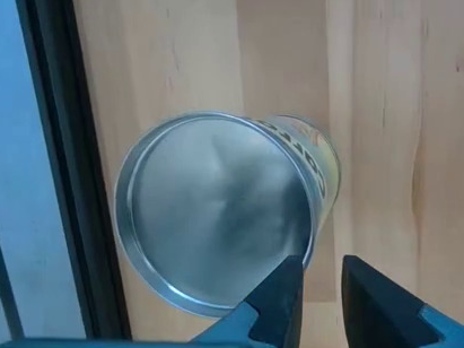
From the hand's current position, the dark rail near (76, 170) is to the left.
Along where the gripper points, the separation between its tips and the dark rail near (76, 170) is 0.119 m.
